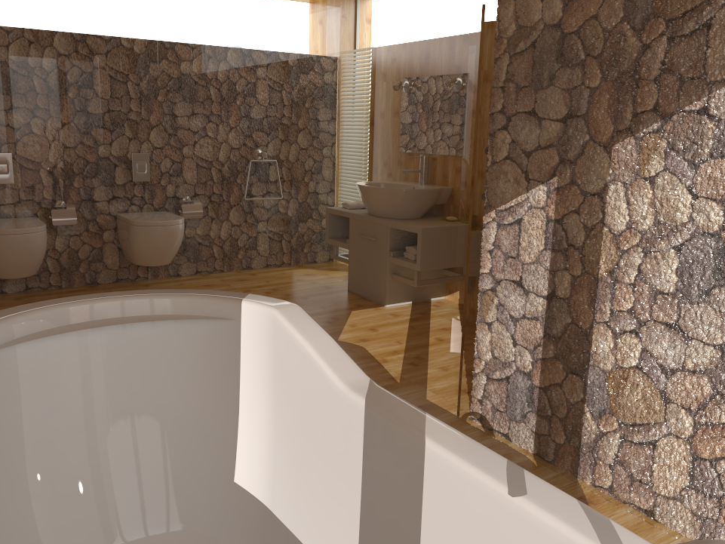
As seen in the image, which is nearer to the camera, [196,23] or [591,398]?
[591,398]

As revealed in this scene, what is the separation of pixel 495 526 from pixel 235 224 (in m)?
4.43

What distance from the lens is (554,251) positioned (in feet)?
7.35

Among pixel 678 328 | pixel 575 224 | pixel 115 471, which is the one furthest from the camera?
pixel 575 224

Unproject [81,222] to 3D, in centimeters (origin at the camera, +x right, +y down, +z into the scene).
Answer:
(-195, -35, 462)

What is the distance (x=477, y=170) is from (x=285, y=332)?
1181 millimetres

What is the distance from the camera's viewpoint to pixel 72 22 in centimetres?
436

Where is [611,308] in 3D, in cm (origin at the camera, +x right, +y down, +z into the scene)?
(77, 11, 207)

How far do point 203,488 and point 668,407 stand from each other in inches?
52.6

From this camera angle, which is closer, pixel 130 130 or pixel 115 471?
pixel 115 471

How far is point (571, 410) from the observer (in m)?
2.24

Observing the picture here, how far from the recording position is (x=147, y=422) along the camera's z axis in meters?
1.81

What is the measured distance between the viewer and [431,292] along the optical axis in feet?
15.1

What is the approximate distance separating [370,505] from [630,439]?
106 centimetres

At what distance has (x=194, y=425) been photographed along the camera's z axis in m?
1.83

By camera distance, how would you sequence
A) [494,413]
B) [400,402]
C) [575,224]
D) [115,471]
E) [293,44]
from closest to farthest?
1. [400,402]
2. [115,471]
3. [575,224]
4. [494,413]
5. [293,44]

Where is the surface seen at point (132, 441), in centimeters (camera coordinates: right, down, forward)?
(-62, 45, 178)

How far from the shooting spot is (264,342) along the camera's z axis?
1734 mm

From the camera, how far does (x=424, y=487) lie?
1.23 metres

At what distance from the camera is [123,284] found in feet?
15.8

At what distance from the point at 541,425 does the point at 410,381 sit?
86 cm

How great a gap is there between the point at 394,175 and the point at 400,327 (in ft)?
4.93
